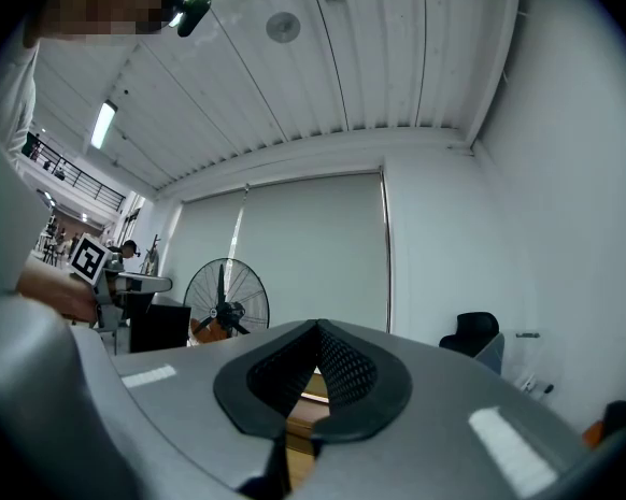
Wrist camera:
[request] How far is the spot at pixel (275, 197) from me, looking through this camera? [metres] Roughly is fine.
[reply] 1.89 metres.
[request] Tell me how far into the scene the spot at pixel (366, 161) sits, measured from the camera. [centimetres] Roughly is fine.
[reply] 154 centimetres.
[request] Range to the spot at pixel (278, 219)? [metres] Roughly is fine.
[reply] 1.77 metres.
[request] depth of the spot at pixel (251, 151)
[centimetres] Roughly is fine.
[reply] 189 centimetres.
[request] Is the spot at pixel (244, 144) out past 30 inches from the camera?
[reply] Yes.
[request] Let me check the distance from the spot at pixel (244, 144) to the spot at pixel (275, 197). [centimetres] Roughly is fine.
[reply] 84 centimetres.
